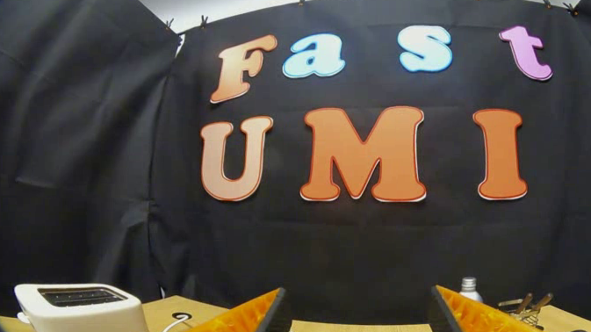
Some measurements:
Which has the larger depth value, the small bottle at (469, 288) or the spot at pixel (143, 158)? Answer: the spot at pixel (143, 158)
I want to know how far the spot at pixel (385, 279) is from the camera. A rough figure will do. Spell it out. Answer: sixty-nine centimetres
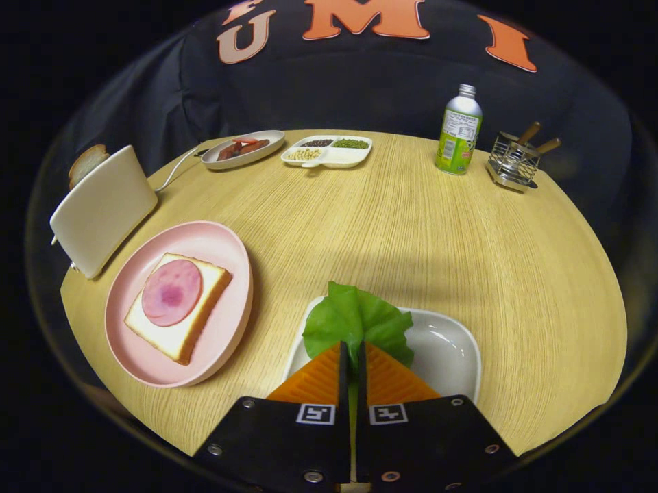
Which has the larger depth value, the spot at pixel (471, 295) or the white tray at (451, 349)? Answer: the spot at pixel (471, 295)
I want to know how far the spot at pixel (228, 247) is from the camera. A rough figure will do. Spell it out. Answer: twenty-three centimetres
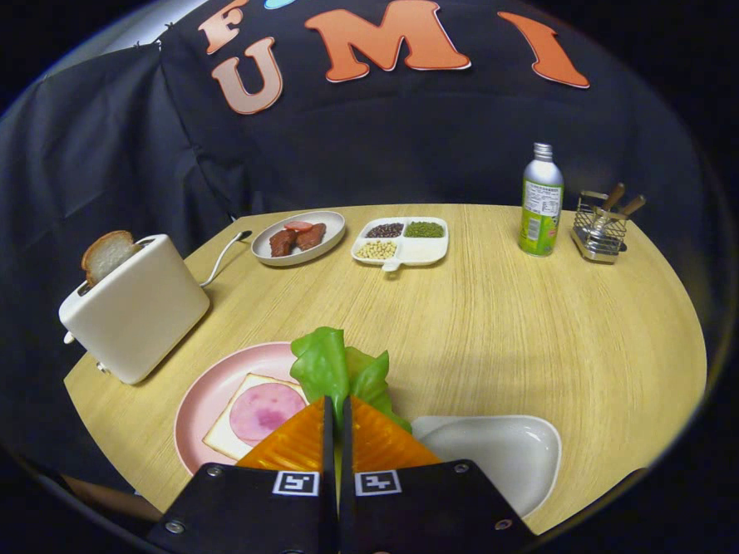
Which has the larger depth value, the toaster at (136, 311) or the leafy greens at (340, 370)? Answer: the toaster
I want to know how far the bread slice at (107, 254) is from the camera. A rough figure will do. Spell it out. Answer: twenty-three centimetres
